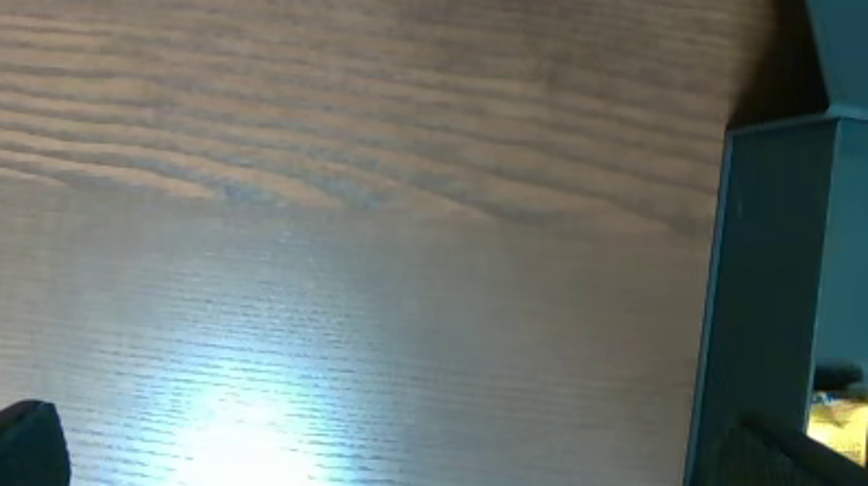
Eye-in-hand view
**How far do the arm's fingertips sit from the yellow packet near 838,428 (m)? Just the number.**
0.314

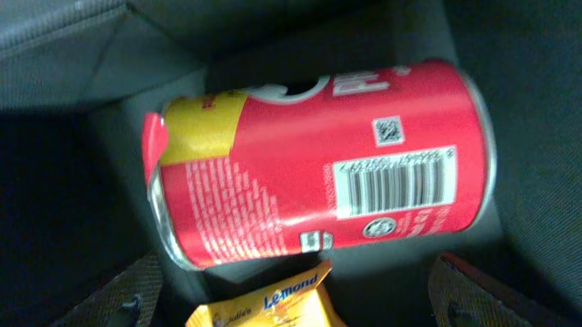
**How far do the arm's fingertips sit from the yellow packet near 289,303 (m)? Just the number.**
0.059

